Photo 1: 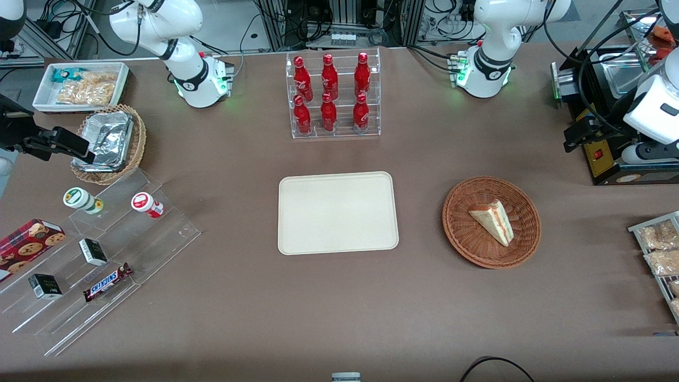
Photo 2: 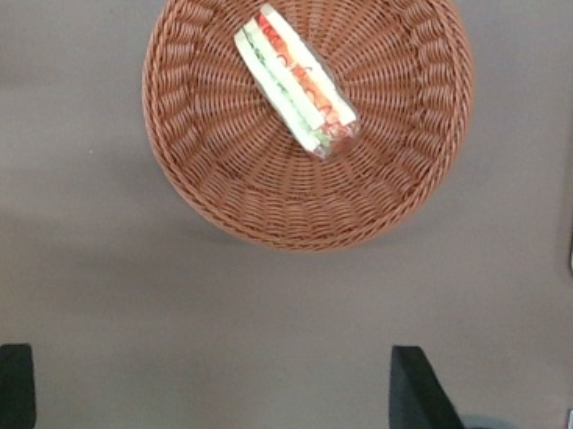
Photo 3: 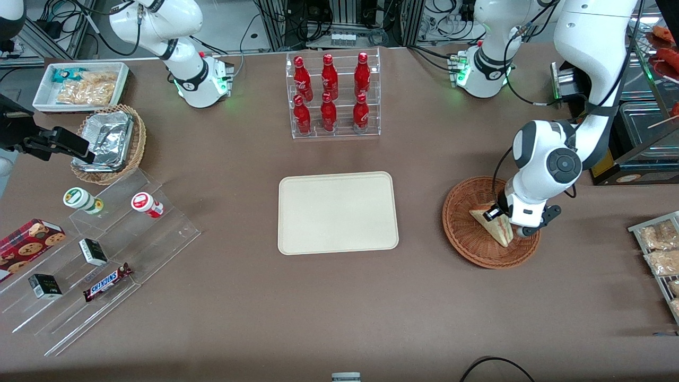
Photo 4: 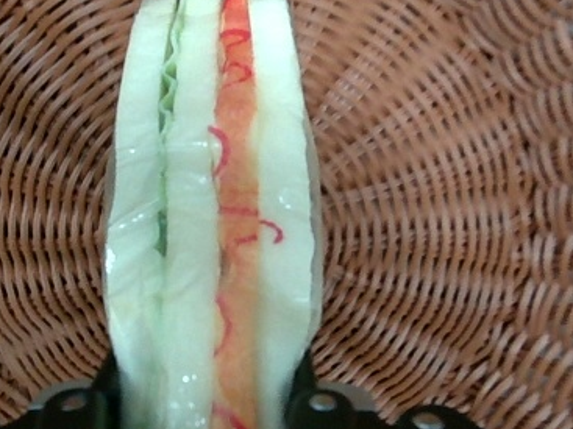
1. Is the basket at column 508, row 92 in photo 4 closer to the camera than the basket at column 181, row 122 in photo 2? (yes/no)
Yes.
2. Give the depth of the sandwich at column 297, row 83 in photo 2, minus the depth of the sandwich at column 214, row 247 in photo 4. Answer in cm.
34.9
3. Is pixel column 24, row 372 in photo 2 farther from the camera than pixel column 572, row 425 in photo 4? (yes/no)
No.
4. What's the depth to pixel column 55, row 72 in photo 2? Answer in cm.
57.3
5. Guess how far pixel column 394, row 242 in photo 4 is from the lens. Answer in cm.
22.7
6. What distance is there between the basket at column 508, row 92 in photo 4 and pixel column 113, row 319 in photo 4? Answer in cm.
15.8
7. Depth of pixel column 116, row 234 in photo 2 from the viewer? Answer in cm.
62.6
